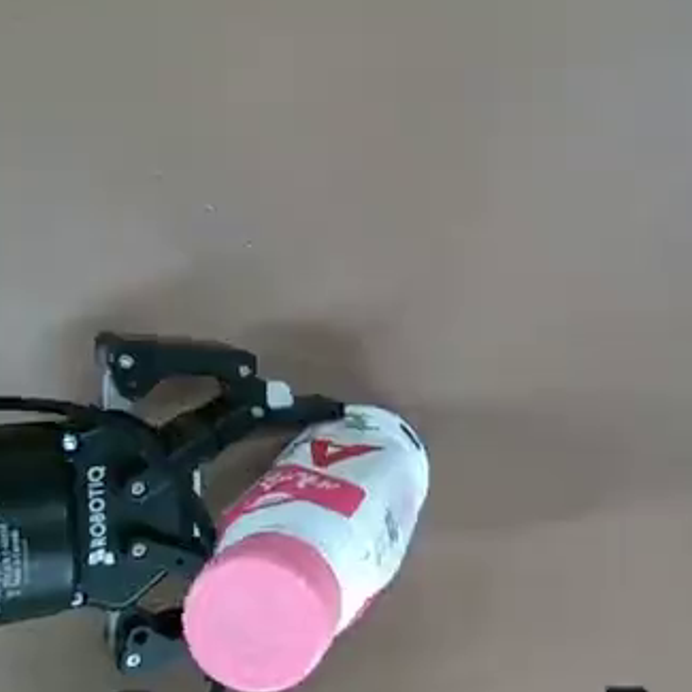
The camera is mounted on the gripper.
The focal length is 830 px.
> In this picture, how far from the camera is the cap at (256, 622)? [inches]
8.1 in
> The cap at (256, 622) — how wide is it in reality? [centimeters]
4.0 cm
